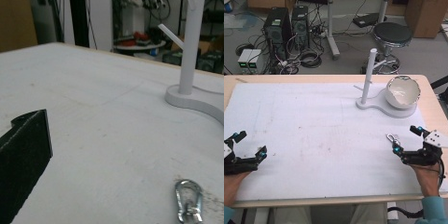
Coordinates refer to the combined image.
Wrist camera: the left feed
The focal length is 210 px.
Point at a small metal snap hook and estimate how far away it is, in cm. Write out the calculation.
Pixel: (189, 199)
Edges: (177, 201), (202, 201)
Span in pixels = 202 − 177 = 25 px
Real span ≈ 2.0 cm
Depth = focal length × real span / span in pixels = 210 × 2.0 / 25 = 16.8 cm
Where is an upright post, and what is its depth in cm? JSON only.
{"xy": [191, 42], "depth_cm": 28.8}
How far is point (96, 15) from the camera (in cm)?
236.7
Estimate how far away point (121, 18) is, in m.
3.047
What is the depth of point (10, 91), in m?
0.367
